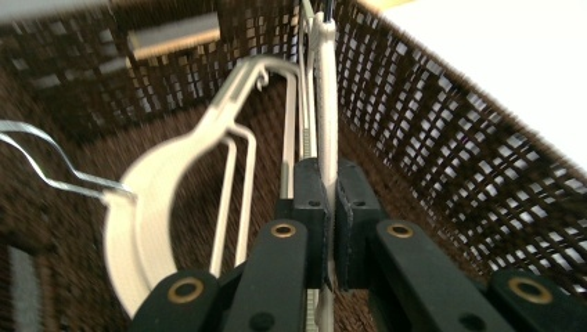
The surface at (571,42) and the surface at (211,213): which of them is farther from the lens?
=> surface at (571,42)
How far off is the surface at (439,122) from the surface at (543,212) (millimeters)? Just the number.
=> 81
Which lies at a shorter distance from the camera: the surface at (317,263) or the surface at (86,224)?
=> surface at (317,263)
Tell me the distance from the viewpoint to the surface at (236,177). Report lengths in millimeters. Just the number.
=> 273
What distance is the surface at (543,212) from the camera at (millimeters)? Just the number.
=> 172
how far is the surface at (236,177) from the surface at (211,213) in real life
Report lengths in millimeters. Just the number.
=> 40
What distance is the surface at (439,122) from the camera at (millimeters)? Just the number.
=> 213
